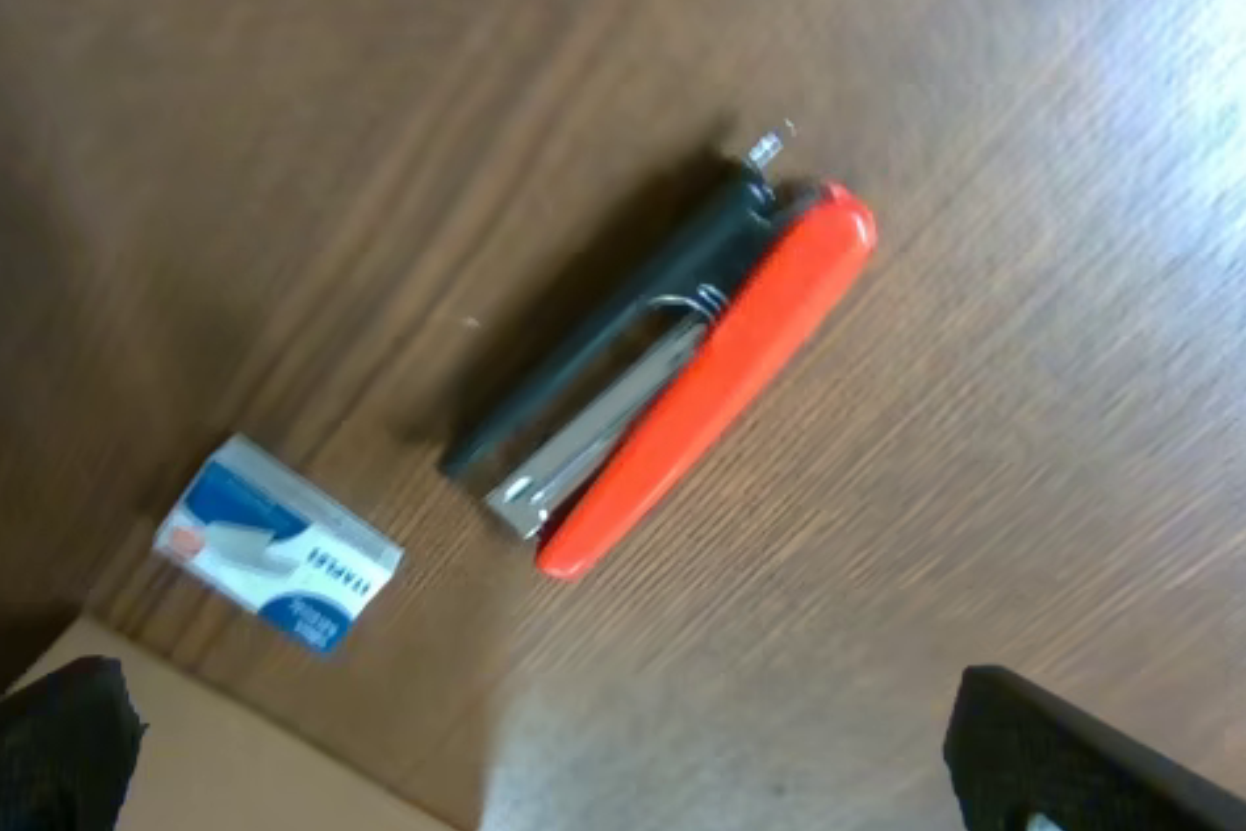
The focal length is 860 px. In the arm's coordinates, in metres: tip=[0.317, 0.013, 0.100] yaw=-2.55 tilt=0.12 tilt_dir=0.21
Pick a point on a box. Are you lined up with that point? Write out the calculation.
Box: at (256, 532)
Going straight down, the gripper lands at: (594, 383)
Offset right in the picture ≈ -0.080 m
Offset up in the picture ≈ -0.042 m
Picture right, in the arm's axes = (cos(yaw), sin(yaw)) = (cos(-2.55), sin(-2.55)) = (-0.830, -0.558)
Picture up, in the arm's axes = (-sin(yaw), cos(yaw)) = (0.558, -0.830)
Move = offset right × picture right + offset up × picture up = -0.080 × (-0.830, -0.558) + (-0.042) × (0.558, -0.830) = (0.043, 0.080) m
Goal = tip + move = (0.317, 0.013) + (0.043, 0.080) = (0.360, 0.093) m
Length of the move = √(0.043² + 0.080²) = 0.091 m
Lined up (within 0.02 m)? 0.091 ≥ 0.02, so no
